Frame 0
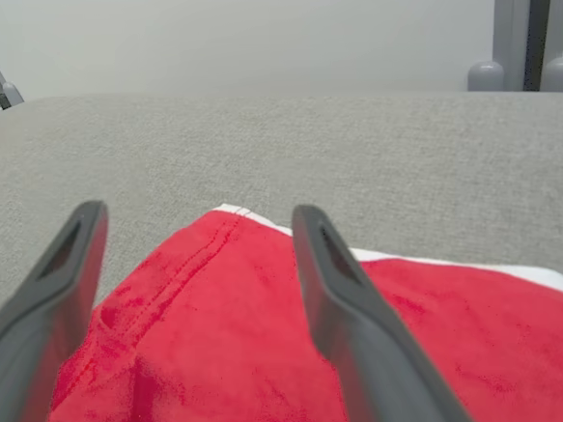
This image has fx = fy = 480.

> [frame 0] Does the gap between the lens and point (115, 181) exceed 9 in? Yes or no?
yes
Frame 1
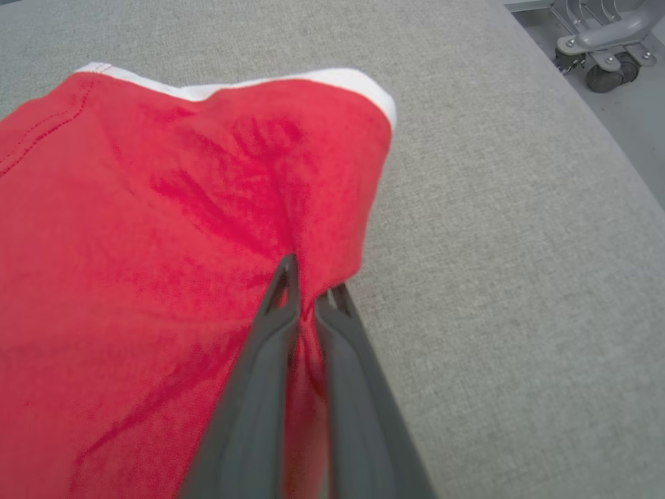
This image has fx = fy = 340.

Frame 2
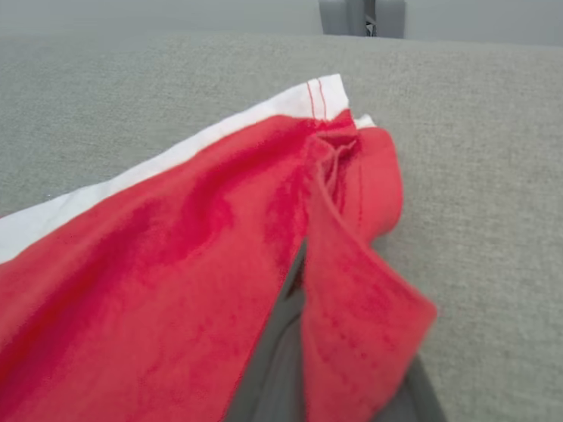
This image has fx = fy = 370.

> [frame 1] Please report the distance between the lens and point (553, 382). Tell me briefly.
Maybe 5.1 in.
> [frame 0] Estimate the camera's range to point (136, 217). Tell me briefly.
Depth: 11.5 in.
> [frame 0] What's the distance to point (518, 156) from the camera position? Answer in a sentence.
Point (518, 156) sits about 10.7 in away.
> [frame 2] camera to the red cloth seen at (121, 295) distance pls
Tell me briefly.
Somewhere near 5.8 in.
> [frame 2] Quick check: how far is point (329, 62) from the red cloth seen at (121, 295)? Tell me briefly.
6.9 in or so.
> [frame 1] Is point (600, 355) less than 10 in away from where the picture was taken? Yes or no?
yes
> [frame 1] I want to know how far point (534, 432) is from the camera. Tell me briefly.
Depth: 4.9 in.
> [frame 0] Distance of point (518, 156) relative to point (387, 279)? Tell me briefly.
~5.5 in
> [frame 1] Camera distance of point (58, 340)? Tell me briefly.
Roughly 4.4 in from the viewpoint.
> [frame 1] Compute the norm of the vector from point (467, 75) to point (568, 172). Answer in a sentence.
The distance is about 2.9 in.
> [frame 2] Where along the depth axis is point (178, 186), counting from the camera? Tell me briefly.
Maybe 6.2 in.
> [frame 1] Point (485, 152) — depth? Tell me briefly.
6.6 in from the camera.
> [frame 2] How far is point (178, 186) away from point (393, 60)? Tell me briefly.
approx 5.9 in
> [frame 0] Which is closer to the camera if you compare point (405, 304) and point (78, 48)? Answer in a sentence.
Point (405, 304) sits closer.
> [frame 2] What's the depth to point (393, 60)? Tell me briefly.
Estimated at 8.6 in.
